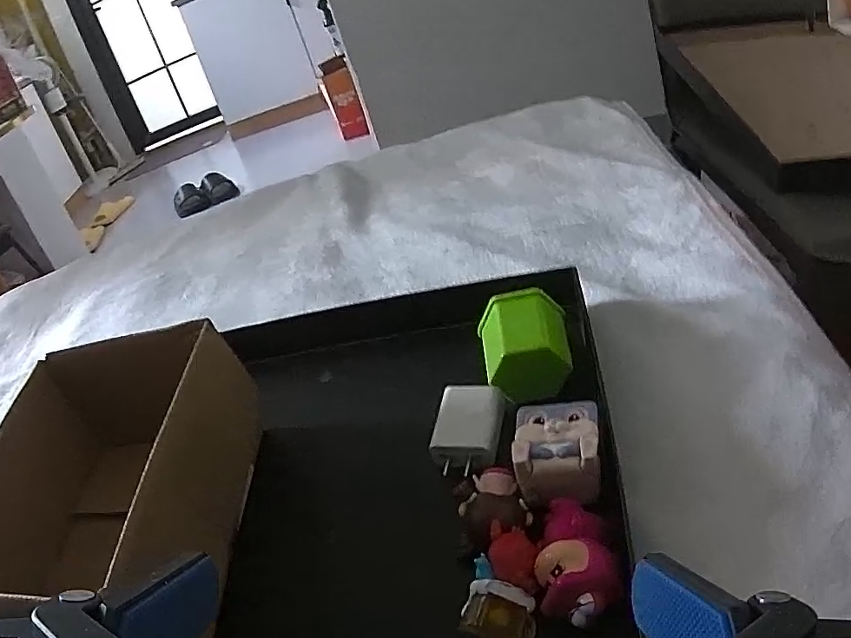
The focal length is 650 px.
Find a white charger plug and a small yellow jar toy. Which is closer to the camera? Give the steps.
White charger plug: at (469, 422), depth ≈ 33.7 cm
Small yellow jar toy: at (497, 610), depth ≈ 25.7 cm
Comparison: 25.7 < 33.7
Closer: small yellow jar toy
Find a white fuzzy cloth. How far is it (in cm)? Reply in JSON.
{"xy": [709, 368], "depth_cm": 33.4}
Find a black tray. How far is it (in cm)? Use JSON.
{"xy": [353, 523], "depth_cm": 32.9}
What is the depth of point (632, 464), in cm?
30.5
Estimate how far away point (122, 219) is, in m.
2.26
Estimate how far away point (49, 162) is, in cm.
242.9
